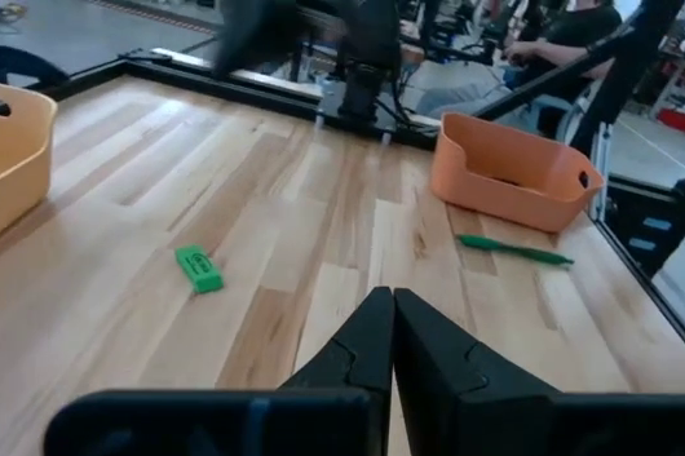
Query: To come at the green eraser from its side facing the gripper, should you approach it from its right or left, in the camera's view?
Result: right
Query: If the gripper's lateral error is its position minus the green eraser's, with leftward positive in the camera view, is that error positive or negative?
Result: negative
